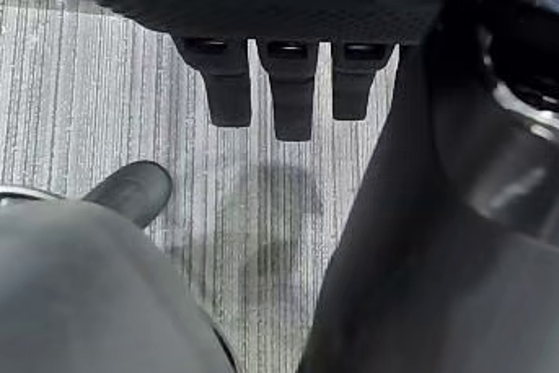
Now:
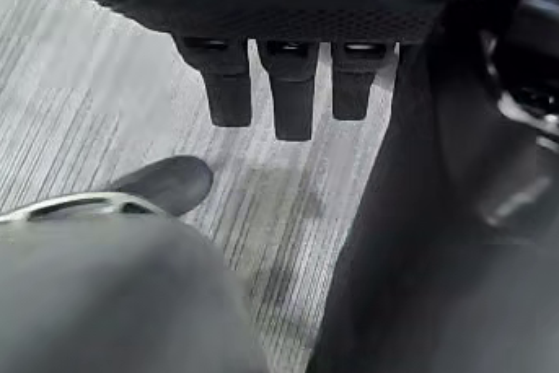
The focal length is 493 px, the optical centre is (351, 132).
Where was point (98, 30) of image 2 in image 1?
[0, 64]
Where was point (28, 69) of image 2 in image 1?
out of view
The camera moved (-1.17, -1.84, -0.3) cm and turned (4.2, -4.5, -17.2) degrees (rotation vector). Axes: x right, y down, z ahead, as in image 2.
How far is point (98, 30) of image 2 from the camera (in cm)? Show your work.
Same point in image 1: (0, 64)
Lens distortion: small
With the camera's turn undone = (0, 64) rotated by (-4.2, 4.5, 17.2) degrees = (87, 14)
Disparity in y = 14 - 30 = -16 px
Pixels from centre = 14 - 132 = -118 px
Depth = (focal length · move down - pixels from centre · move ahead) / disparity = (493 · (-1.84) - (-118) · (-0.3)) / (-16) = (-907.12 - 35.4) / (-16) = -942.52 / (-16) = 58.9 cm
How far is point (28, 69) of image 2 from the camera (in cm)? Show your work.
Same point in image 1: out of view, so can't triangulate
Depth by eye ≈ 56.6 cm
